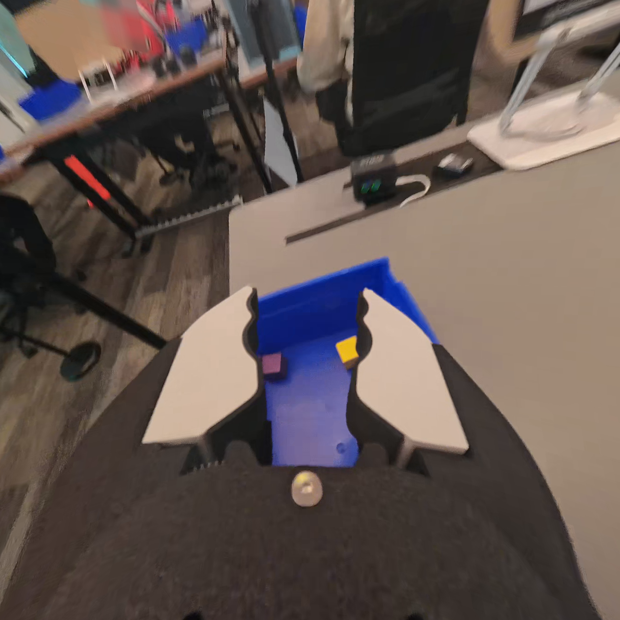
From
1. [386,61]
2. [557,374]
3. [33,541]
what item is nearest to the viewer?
[33,541]

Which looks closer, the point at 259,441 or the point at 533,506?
the point at 533,506

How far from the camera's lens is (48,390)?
146.5cm

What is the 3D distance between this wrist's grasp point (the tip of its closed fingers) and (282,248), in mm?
345

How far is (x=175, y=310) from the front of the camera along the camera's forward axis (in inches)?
60.61

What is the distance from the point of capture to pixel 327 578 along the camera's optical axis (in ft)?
0.13

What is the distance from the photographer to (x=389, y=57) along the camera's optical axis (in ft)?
3.04

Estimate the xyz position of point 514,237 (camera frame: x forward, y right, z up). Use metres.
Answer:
(0.357, 0.282, 0.100)

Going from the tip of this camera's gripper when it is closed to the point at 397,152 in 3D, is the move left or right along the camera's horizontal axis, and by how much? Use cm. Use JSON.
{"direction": "right", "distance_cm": 18.3}

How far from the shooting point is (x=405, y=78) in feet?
3.27

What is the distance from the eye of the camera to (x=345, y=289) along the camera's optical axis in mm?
285

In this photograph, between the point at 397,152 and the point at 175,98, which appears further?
the point at 175,98

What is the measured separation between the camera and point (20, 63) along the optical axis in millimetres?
3807

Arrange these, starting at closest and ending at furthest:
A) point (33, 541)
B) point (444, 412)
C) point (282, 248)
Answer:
point (33, 541) → point (444, 412) → point (282, 248)

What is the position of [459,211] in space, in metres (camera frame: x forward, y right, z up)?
(0.409, 0.236, 0.155)

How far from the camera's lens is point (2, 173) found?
4.493 feet

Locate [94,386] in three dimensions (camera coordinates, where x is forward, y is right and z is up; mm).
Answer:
(1396, -1159, -408)

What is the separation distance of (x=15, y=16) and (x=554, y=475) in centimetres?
218.2

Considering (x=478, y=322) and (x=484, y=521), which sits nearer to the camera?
(x=484, y=521)

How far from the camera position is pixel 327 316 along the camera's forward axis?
31.5cm

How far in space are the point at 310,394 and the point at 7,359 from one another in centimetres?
246.8

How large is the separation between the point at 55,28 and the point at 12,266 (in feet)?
4.23

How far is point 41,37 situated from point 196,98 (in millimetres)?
657

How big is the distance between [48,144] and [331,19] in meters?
1.51

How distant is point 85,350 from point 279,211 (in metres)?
1.65

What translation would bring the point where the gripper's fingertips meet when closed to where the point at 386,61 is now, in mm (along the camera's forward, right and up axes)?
(792, 277, 883)

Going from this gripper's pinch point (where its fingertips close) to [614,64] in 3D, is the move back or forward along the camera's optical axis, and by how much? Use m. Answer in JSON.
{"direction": "forward", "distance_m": 0.262}
